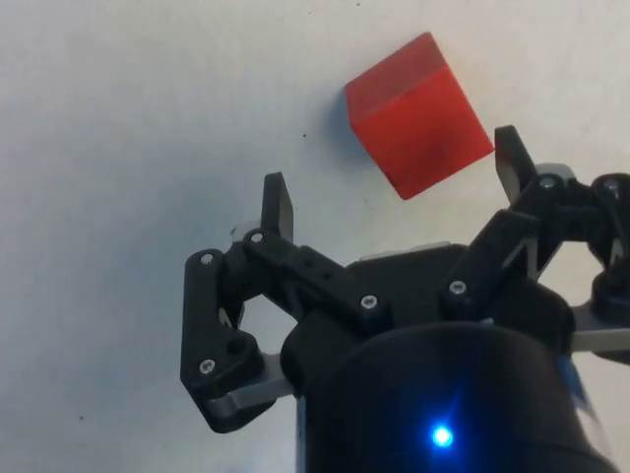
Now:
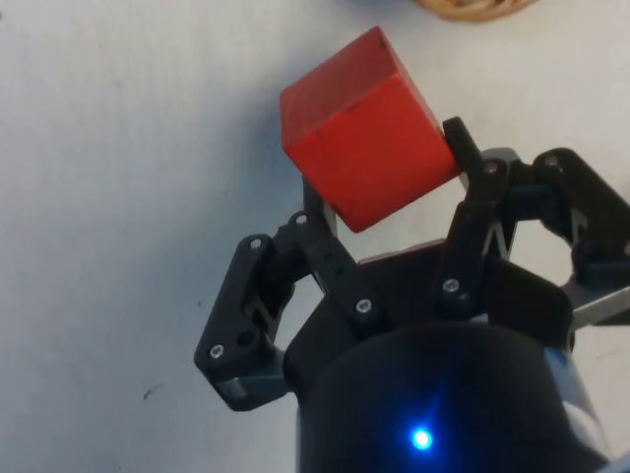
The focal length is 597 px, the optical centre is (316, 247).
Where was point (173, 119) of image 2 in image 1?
out of view
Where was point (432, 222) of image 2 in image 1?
[576, 69]
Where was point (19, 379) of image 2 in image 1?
[109, 197]
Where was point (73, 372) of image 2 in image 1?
[165, 197]
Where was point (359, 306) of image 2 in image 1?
moved
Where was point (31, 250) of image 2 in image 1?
[140, 50]
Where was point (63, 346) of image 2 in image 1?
[159, 166]
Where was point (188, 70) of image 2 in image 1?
out of view
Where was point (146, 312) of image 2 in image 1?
[249, 139]
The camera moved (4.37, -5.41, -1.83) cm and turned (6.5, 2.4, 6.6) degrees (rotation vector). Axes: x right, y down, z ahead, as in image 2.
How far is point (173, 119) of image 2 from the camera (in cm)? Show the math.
In image 1: out of view, so can't triangulate
Estimated depth ≈ 29.6 cm
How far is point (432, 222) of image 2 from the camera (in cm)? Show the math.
In image 1: (576, 69)
Lens distortion: small
Without the rotation = (576, 69) rotated by (-6.5, -2.4, -6.6) degrees = (523, 117)
Parallax in y = 117 − 222 = -105 px
Pixels from centre = 117 − 247 = -130 px
Depth = (focal length × move down − pixels from centre × move ahead) ÷ parallax = (597 × (-5.41) − (-130) × (-1.83)) ÷ (-105) = (-3229.77 − 237.9) ÷ (-105) = -3467.67 ÷ (-105) = 33.0 cm
